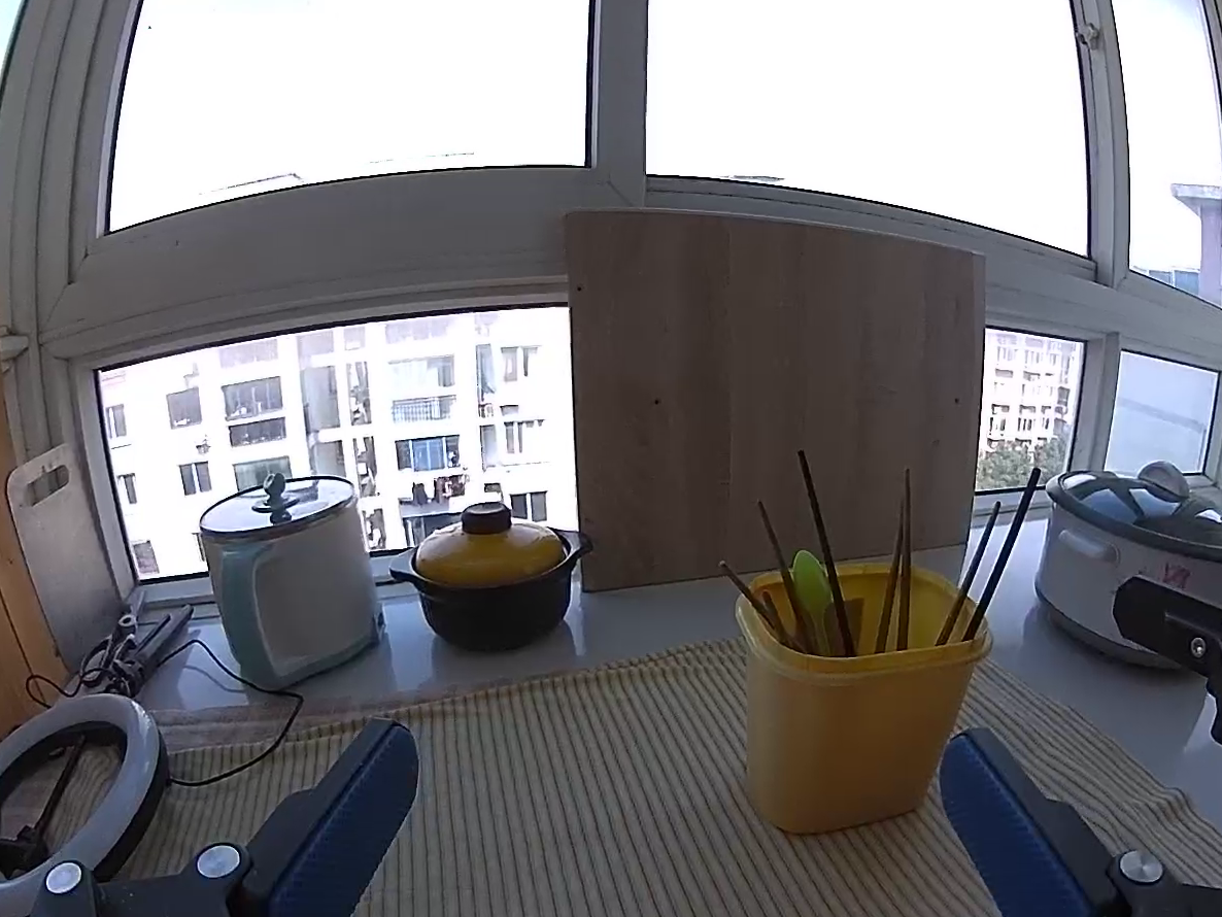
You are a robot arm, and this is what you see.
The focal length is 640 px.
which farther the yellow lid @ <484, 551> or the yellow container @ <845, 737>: The yellow lid
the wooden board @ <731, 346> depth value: 66.7 cm
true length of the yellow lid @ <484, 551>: 14.2 cm
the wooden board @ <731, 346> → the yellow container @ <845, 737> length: 46.7 cm
